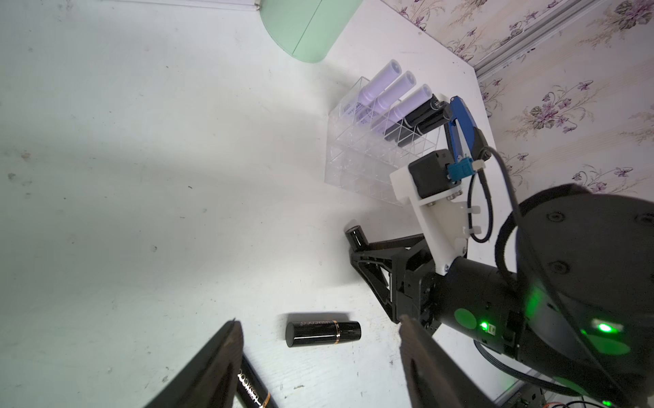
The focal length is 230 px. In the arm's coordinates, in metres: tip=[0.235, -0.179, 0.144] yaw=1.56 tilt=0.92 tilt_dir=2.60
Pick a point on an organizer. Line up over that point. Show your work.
Organizer: pixel (362, 123)
Going straight down, the gripper lands at: (239, 300)
Error right in the picture ≈ 0.121 m
Error up in the picture ≈ 0.189 m
Picture right, in the arm's axes = (cos(yaw), sin(yaw)) = (cos(1.56), sin(1.56)) = (0.011, 1.000)
Picture up, in the arm's axes = (-sin(yaw), cos(yaw)) = (-1.000, 0.011)
Move = error right × picture right + error up × picture up = 0.121 × (0.011, 1.000) + 0.189 × (-1.000, 0.011) = (-0.188, 0.123) m
New position = tip + move = (0.235, -0.179) + (-0.188, 0.123) = (0.047, -0.056) m
Distance to move = √((-0.188)² + 0.123²) = 0.225 m
Lined up before moving (within 0.02 m)? 0.225 ≥ 0.02, so no
